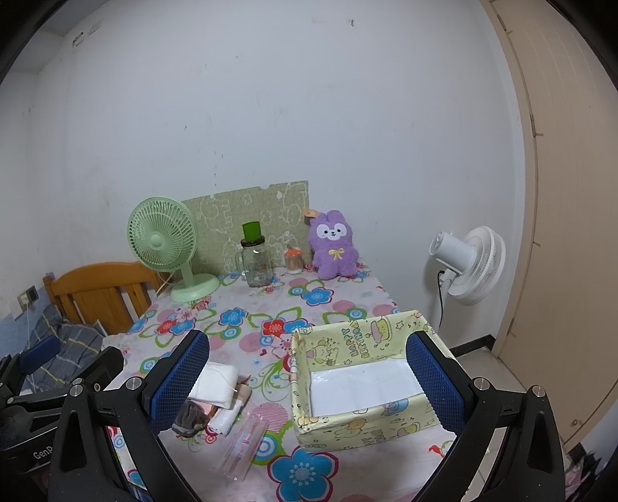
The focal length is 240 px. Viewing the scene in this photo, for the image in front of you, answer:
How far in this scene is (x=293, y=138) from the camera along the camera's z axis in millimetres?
670

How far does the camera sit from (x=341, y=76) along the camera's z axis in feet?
1.954

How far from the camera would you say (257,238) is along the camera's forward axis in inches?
25.67

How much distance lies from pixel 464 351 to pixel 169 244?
4.901 ft

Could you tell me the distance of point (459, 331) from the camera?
102.3cm

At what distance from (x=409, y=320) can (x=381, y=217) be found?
52.7cm

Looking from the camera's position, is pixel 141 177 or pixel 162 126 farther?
pixel 141 177

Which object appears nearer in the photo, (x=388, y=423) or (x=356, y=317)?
(x=388, y=423)

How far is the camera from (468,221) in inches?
31.83

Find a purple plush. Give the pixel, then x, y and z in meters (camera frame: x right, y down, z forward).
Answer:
(334, 245), at (0.079, -0.054, 0.679)

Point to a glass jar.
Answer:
[257, 263]

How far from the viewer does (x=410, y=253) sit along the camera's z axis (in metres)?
0.841

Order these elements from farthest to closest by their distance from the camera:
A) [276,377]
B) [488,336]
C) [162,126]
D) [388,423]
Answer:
1. [488,336]
2. [162,126]
3. [276,377]
4. [388,423]

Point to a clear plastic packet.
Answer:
(243, 448)

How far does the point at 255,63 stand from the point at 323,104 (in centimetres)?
27.8

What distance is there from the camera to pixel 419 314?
1.056 ft

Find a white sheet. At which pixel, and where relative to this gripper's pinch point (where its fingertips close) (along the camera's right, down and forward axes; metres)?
(363,386), offset (0.082, 0.144, 0.184)

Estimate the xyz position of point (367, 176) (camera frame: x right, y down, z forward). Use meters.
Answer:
(0.200, -0.292, 0.731)

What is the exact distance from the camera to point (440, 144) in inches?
27.31

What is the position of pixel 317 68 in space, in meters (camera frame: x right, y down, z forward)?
(0.034, -0.640, 0.581)

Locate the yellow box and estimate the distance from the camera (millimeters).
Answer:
(328, 425), 184 millimeters

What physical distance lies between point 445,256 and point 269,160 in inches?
25.13
